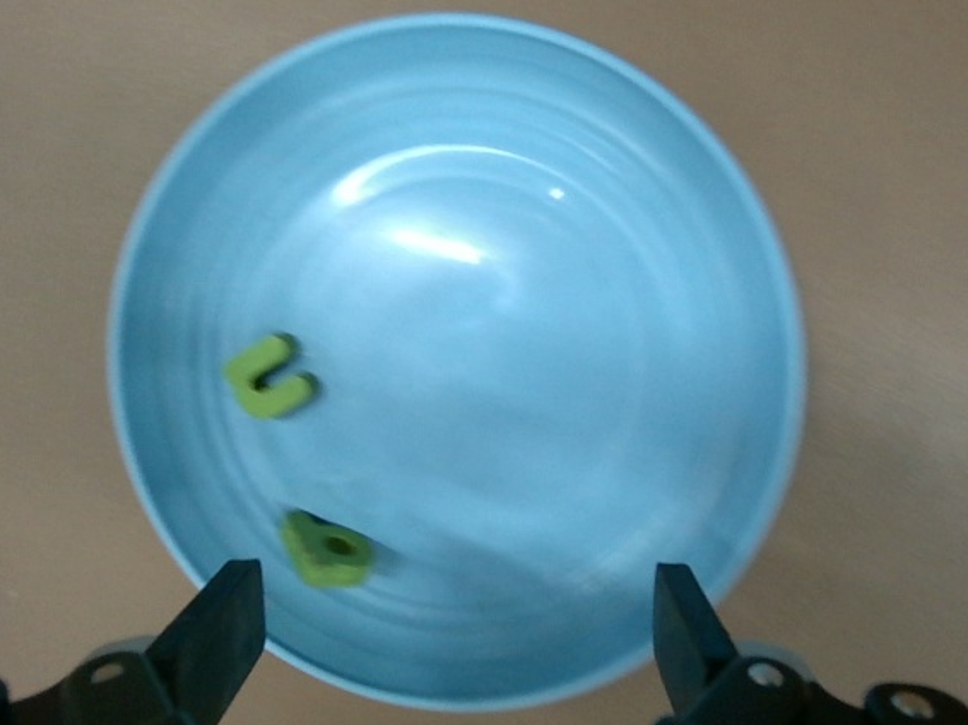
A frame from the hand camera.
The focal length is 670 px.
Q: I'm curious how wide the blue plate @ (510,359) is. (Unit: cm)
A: 19.9 cm.
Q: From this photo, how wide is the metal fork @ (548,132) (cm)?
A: I can't see the metal fork here.
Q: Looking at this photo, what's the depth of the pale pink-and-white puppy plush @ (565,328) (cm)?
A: I can't spot any pale pink-and-white puppy plush.
